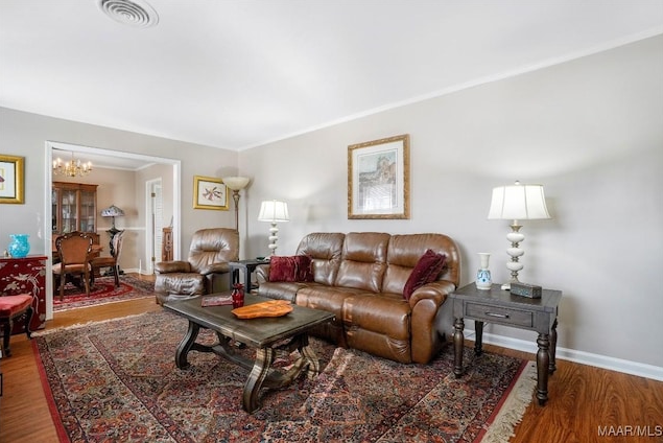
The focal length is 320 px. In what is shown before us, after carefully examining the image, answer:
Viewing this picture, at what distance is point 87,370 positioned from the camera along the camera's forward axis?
7.49 ft

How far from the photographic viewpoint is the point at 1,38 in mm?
2208

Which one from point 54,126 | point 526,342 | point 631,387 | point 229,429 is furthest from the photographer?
point 54,126

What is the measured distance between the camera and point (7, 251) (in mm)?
3252

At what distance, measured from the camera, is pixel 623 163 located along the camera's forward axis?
7.49ft

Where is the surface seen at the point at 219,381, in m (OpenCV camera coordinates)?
(-0.74, 1.06, 2.11)

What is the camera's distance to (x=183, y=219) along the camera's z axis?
4.78 meters

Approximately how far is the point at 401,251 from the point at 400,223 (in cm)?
48

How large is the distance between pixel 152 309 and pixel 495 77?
444cm

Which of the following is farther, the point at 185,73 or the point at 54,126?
the point at 54,126

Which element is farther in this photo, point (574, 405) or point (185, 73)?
point (185, 73)

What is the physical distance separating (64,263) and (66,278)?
929mm

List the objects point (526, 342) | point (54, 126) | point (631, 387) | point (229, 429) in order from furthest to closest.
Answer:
point (54, 126), point (526, 342), point (631, 387), point (229, 429)

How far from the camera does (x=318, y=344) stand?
109 inches

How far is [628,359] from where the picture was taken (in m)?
2.28

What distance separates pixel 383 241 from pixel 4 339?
331cm

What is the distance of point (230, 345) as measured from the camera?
2586 millimetres

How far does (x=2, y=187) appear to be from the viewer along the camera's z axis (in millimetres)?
3297

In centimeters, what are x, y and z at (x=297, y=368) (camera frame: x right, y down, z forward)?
(-23, 98, 214)

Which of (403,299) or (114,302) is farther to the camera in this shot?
(114,302)

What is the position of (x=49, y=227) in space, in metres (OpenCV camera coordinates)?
(-3.14, 0.06, 3.56)

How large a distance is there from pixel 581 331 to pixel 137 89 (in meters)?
4.37

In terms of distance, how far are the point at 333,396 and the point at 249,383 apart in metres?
0.51
